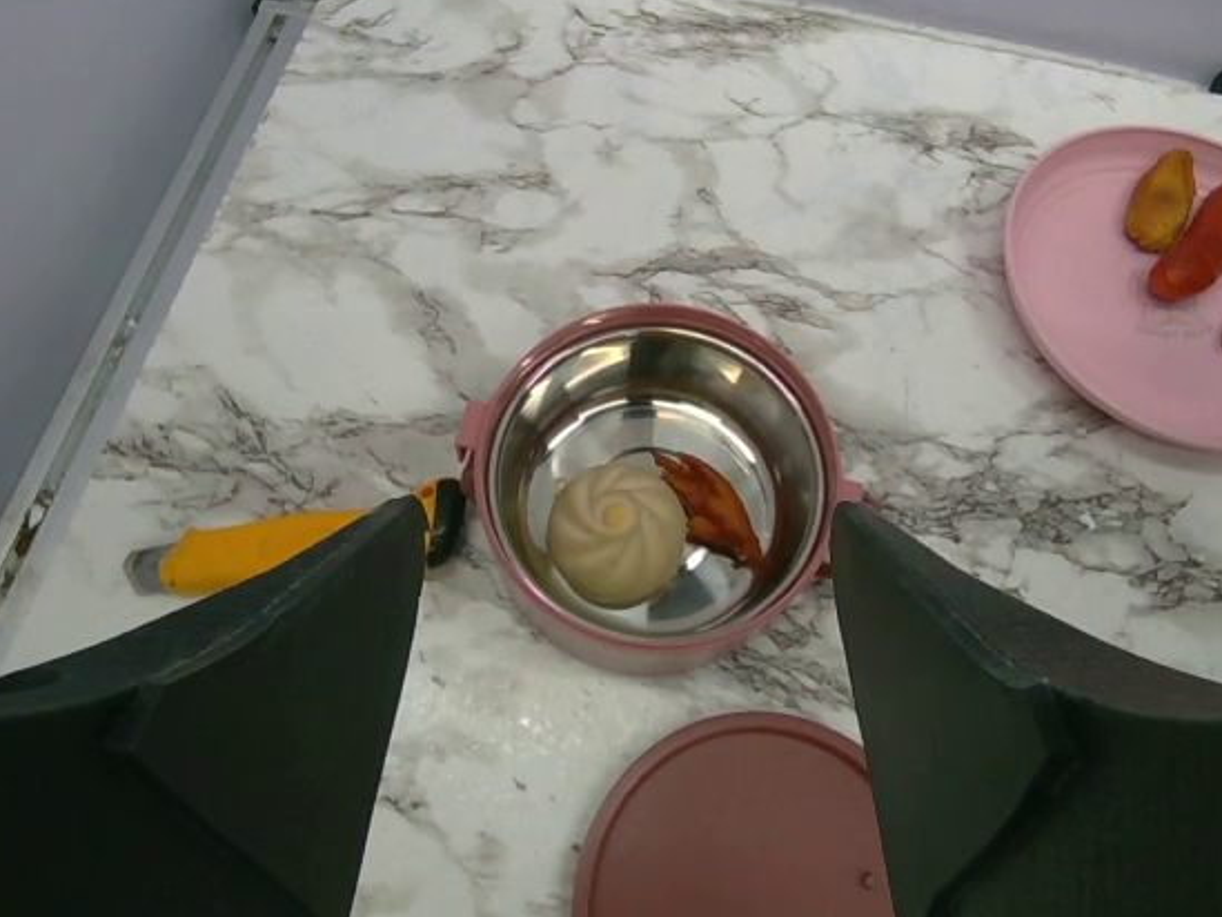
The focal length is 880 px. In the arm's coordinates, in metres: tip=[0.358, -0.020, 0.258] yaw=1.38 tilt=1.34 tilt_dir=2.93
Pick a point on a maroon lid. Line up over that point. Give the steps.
Maroon lid: pixel (740, 824)
Going straight down, the gripper lands at: (601, 716)
Error right in the image ≈ 0.057 m
Error up in the image ≈ -0.042 m
Image right, in the arm's axes = (cos(yaw), sin(yaw)) = (cos(1.38), sin(1.38)) = (0.190, 0.982)
Image up, in the arm's axes = (-sin(yaw), cos(yaw)) = (-0.982, 0.190)
Move = error right * image right + error up * image up = 0.057 * (0.190, 0.982) + (-0.042) * (-0.982, 0.190) = (0.052, 0.048) m
New position = tip + move = (0.358, -0.020) + (0.052, 0.048) = (0.410, 0.028) m
Distance to move = sqrt(0.052^2 + 0.048^2) = 0.071 m
Lined up before the move (within 0.02 m)? 0.071 >= 0.02, so no
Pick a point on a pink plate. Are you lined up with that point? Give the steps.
Pink plate: pixel (1145, 357)
Going straight down, the gripper lands at: (601, 716)
Error right in the image ≈ 0.280 m
Error up in the image ≈ 0.179 m
Image right, in the arm's axes = (cos(yaw), sin(yaw)) = (cos(1.38), sin(1.38)) = (0.190, 0.982)
Image up, in the arm's axes = (-sin(yaw), cos(yaw)) = (-0.982, 0.190)
Move = error right * image right + error up * image up = 0.280 * (0.190, 0.982) + 0.179 * (-0.982, 0.190) = (-0.123, 0.309) m
New position = tip + move = (0.358, -0.020) + (-0.123, 0.309) = (0.235, 0.289) m
Distance to move = sqrt((-0.123)^2 + 0.309^2) = 0.333 m
Lined up (within 0.02 m)? 0.333 >= 0.02, so no
